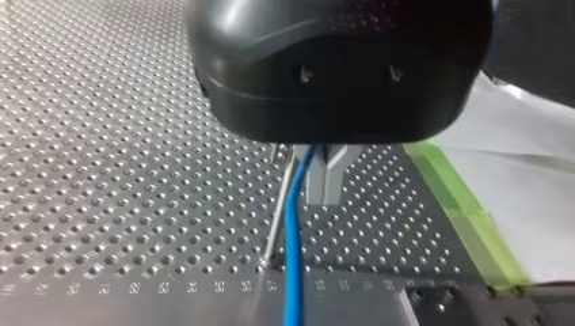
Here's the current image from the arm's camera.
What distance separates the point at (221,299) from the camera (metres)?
approximately 0.303 metres
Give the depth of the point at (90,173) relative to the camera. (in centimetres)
approximately 37.3 centimetres
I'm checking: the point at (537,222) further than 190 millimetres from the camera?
yes
